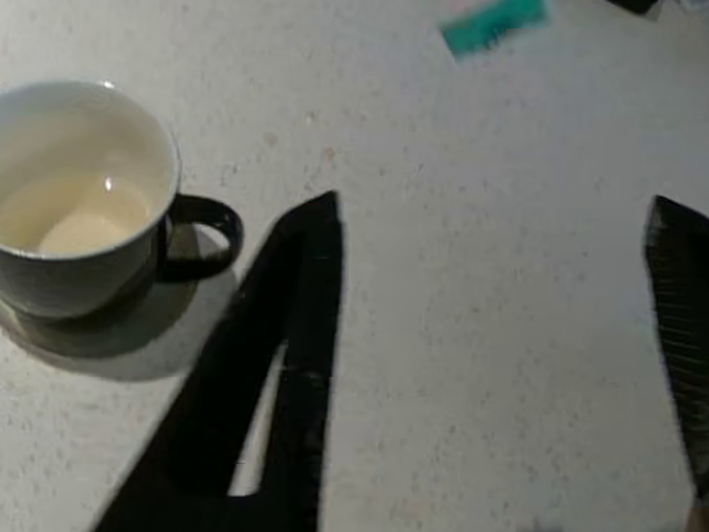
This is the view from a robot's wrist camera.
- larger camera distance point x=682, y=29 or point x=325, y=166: Point x=682, y=29
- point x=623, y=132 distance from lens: 564 mm
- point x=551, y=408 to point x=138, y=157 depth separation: 66 mm
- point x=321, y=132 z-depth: 514 mm
